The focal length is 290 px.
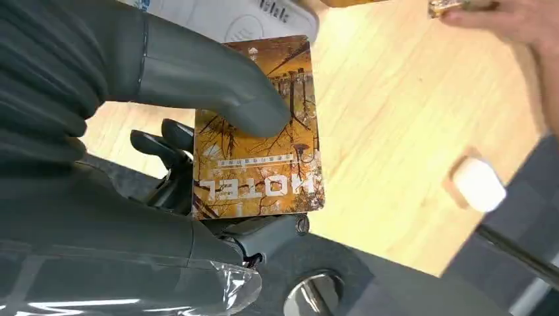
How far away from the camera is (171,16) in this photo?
0.194 metres

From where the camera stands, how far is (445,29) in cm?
28.2

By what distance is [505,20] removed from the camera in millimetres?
290

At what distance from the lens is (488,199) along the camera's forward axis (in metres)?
0.377

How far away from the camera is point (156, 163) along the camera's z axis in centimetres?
22.8

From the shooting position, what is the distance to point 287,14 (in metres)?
0.221

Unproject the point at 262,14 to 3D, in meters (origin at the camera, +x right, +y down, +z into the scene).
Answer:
(-0.013, -0.110, 0.214)

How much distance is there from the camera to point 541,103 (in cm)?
39.6

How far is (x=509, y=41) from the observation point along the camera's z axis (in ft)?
1.060

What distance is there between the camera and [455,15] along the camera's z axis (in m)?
0.272
